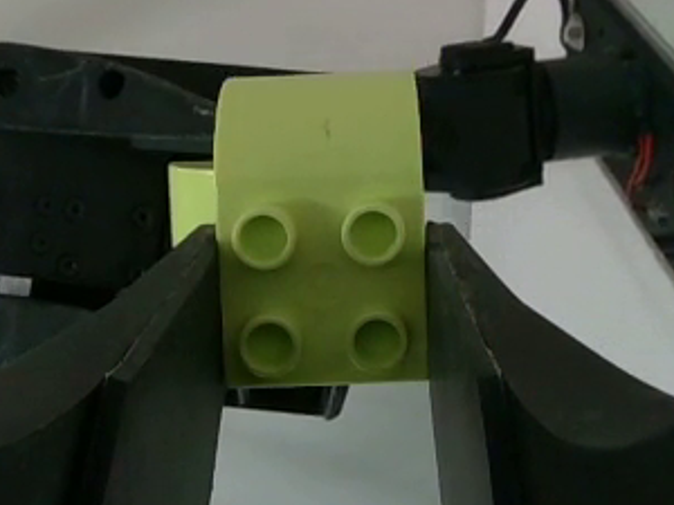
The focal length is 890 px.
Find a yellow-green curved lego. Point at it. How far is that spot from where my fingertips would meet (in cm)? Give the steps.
Where the fingertips would meet: at (330, 237), depth ≈ 14.9 cm
Yellow-green curved lego: at (315, 151), depth ≈ 13.8 cm
Ahead = object depth - fingertip depth = 13.8 - 14.9 = -1.1 cm
Right of the fingertips ≈ -0.2 cm
Down from the fingertips ≈ -1.5 cm
Distance = √(ahead² + right² + down²) = √((-1.1)² + (-0.2)² + (-1.5)²) = 1.9 cm
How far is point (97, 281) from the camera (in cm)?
23.5
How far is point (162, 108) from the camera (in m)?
0.204
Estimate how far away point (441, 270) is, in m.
0.118
